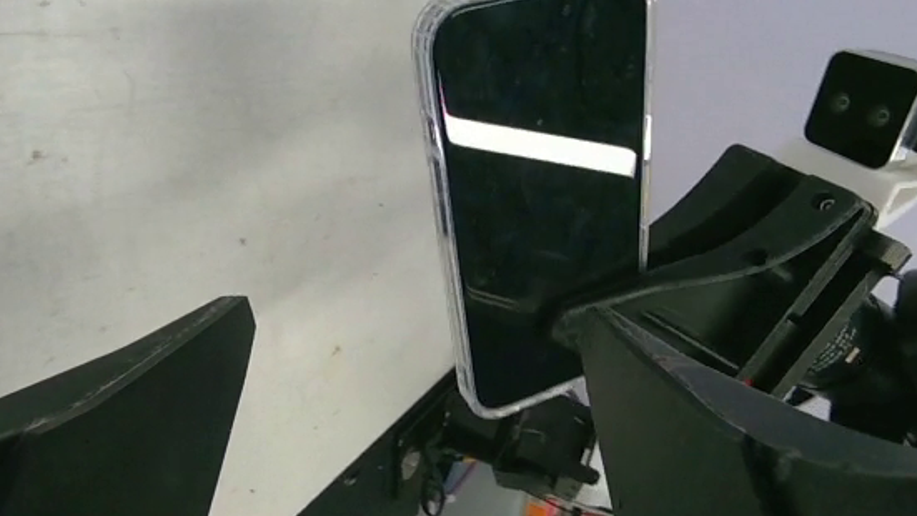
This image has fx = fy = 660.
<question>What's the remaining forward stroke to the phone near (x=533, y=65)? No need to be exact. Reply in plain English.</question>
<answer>Around 69 mm forward.</answer>
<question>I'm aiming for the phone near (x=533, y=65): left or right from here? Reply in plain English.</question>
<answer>Right, I think.</answer>
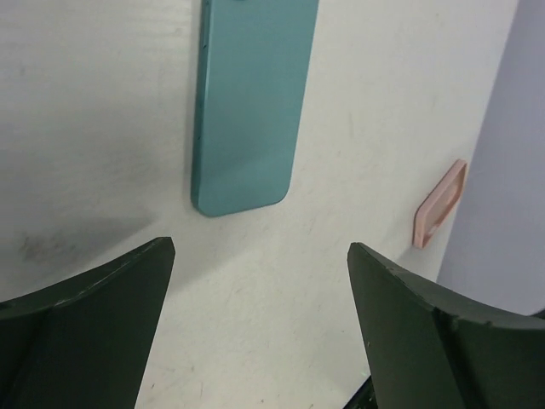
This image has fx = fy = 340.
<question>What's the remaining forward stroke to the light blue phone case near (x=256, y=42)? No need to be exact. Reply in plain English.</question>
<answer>Around 86 mm forward.</answer>
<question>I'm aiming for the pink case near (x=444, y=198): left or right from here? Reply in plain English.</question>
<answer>Right, I think.</answer>
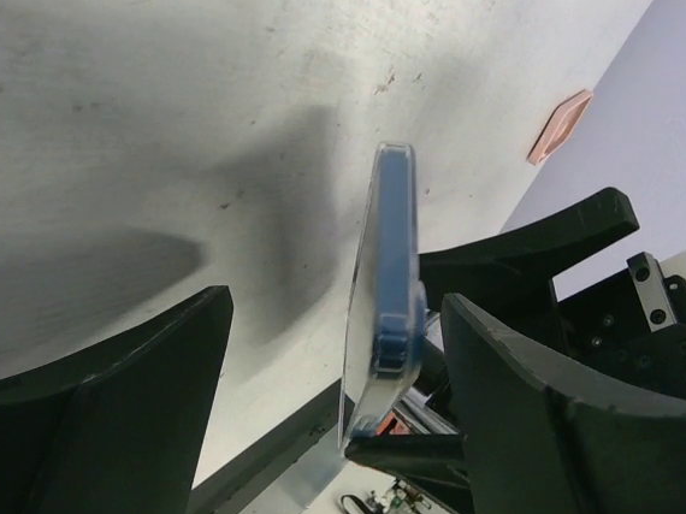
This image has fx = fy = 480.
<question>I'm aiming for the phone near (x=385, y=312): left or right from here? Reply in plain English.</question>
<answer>Right, I think.</answer>
